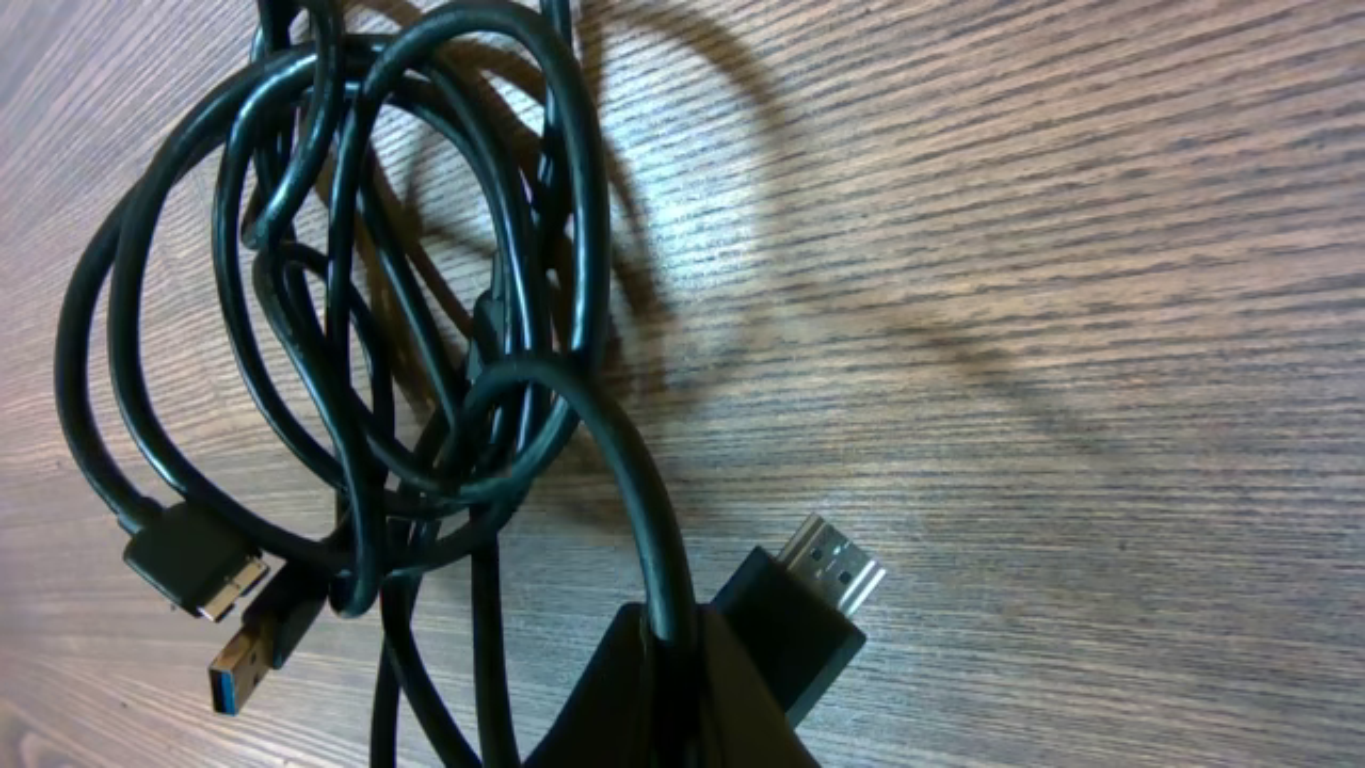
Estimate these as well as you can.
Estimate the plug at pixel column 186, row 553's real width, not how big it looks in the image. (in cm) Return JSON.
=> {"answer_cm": 2.3}
